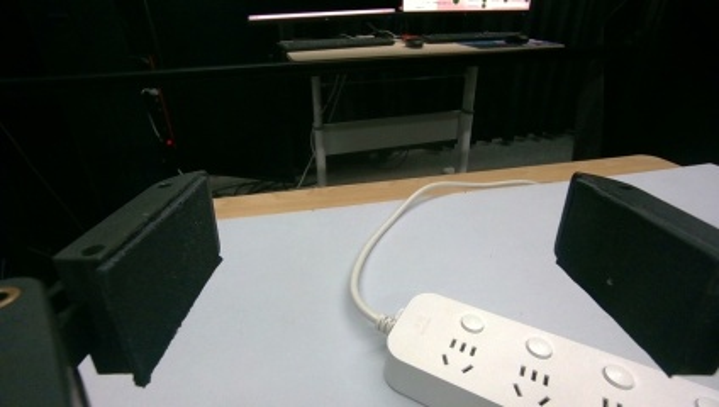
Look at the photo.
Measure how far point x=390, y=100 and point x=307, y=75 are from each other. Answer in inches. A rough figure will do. 51 inches
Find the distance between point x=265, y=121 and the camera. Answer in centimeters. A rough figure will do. 201 centimeters
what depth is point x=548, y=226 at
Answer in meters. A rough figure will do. 0.42 meters
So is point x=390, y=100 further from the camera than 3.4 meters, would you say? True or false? false
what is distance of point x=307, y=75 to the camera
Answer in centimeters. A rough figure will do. 111 centimeters
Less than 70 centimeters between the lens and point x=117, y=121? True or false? false
